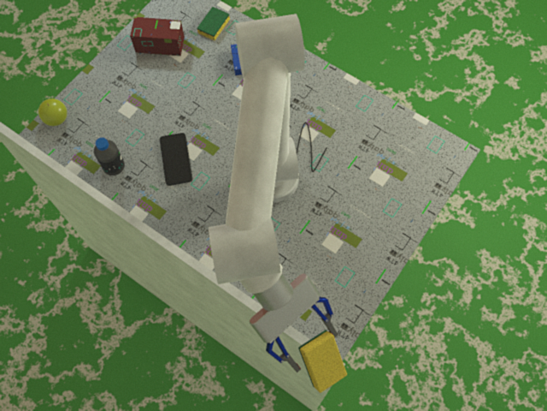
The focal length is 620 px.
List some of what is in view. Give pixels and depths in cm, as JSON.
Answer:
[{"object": "phone", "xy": [175, 159], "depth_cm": 164.2}, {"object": "sponge", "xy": [213, 23], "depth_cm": 179.7}]

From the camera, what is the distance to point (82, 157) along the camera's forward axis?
165.6 centimetres

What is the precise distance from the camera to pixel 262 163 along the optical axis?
108.9cm

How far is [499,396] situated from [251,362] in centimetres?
89.2

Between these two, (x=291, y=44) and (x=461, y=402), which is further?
(x=461, y=402)

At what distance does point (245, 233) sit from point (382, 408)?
1.39m

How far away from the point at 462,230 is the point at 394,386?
675 mm

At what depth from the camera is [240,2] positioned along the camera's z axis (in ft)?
9.57

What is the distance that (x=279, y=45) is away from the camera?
3.600 ft

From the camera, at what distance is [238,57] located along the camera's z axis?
174.4cm

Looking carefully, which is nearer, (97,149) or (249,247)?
(249,247)

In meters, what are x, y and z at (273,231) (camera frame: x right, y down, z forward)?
(-0.001, 0.045, 1.069)

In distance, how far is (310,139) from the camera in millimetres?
1670

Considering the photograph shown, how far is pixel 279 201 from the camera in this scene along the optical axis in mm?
1597

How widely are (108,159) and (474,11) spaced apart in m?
2.05

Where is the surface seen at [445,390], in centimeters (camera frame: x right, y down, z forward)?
(61.6, 66.2, 222.4)

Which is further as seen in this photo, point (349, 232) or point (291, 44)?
point (349, 232)

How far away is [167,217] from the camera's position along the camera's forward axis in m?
1.59
